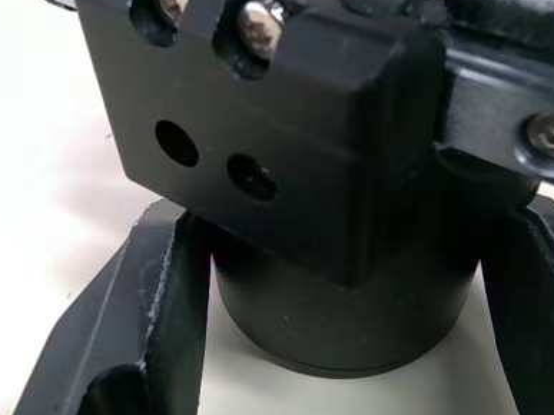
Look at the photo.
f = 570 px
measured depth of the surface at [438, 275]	0.073 m
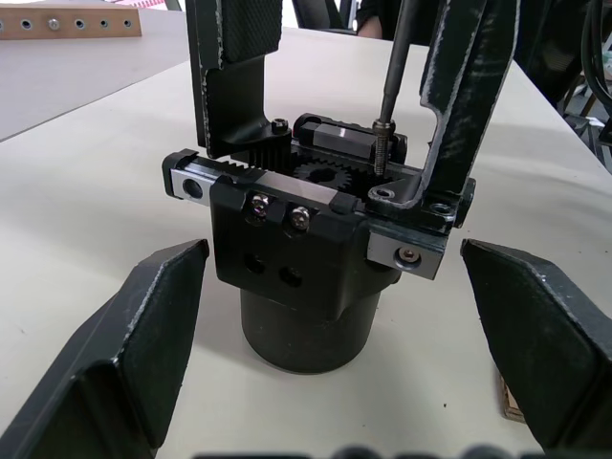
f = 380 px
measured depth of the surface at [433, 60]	0.066 m
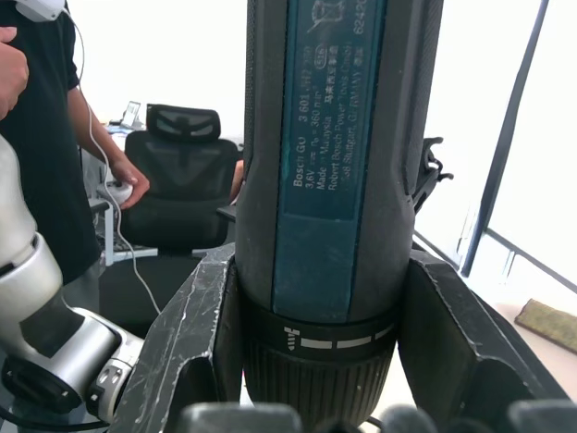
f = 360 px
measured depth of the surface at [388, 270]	0.070 m
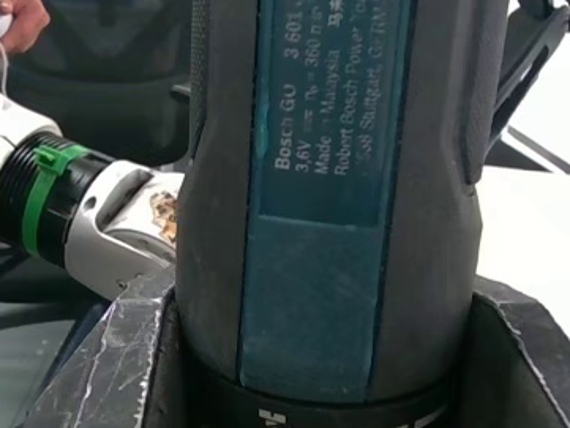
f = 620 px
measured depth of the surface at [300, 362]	0.068 m
